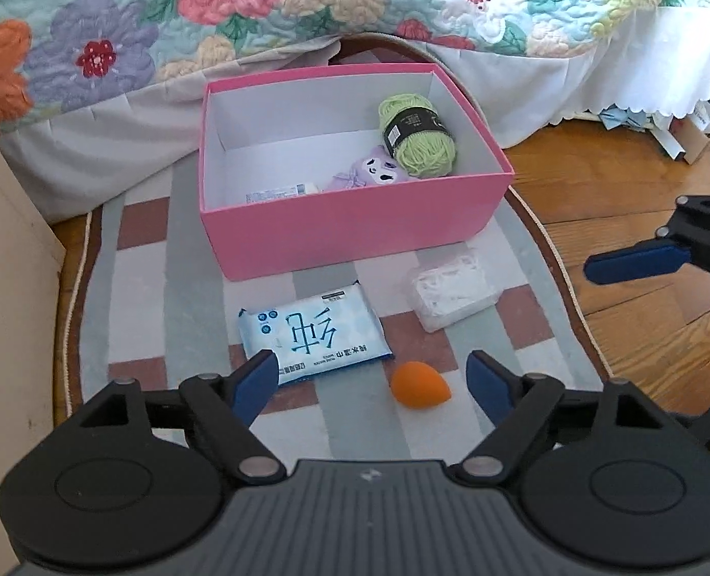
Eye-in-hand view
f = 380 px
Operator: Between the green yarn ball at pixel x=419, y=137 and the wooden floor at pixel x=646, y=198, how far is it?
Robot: Roughly 464 millimetres.
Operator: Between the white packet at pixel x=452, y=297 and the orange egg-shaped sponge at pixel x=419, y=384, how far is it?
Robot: Roughly 96 millimetres.
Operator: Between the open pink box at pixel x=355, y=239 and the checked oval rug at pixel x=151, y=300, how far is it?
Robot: Roughly 216 millimetres.
